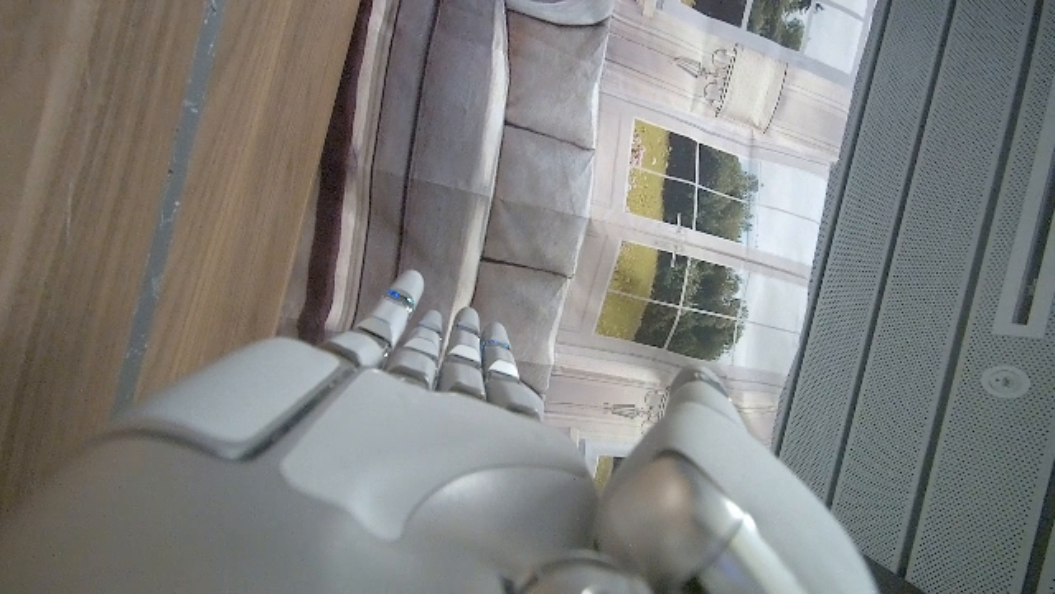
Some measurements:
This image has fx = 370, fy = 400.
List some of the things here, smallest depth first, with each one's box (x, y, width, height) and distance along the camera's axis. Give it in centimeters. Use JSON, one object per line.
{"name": "gray perforated metal panel", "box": [832, 2, 200, 569], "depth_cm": 107.6}
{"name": "gray perforated metal panel", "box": [780, 0, 170, 500], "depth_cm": 125.4}

